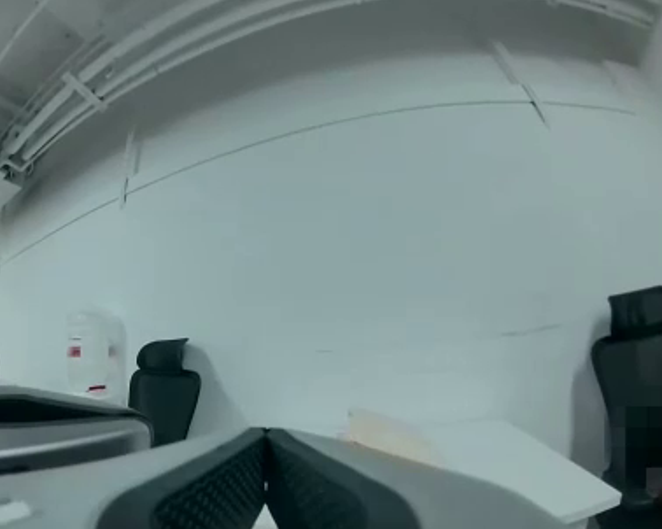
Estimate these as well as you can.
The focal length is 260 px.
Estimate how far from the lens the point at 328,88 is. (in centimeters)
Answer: Close to 137 cm.
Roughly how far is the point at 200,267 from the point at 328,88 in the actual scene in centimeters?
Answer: Just about 120 cm.
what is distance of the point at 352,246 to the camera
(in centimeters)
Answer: 110 cm or so.
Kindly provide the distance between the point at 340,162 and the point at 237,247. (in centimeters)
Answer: Around 63 cm, point to point.
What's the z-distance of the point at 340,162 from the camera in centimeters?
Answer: Somewhere near 123 cm.
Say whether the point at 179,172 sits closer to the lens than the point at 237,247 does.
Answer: no
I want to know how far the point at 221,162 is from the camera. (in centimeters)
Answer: That's 133 cm.
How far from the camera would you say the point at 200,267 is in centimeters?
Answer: Around 117 cm.
